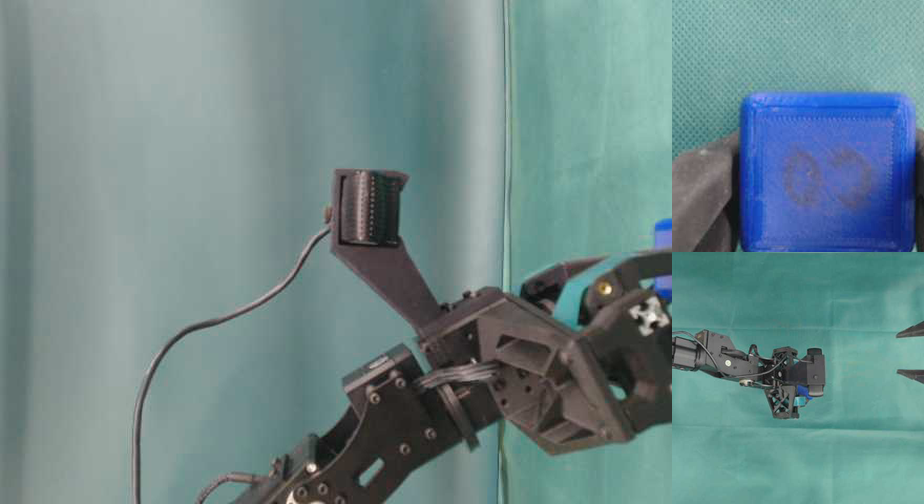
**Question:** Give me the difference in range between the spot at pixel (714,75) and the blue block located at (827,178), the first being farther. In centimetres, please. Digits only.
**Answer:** 3.4

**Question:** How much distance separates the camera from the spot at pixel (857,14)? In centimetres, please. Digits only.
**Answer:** 16.5

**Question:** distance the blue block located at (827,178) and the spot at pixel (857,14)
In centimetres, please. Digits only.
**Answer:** 5.5

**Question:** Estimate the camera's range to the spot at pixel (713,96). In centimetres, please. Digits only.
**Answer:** 16.7

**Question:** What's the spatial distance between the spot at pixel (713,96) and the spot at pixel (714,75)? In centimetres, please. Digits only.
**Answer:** 0.6

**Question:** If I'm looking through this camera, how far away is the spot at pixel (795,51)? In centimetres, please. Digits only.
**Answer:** 16.6

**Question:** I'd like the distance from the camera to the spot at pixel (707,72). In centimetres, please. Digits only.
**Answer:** 16.7

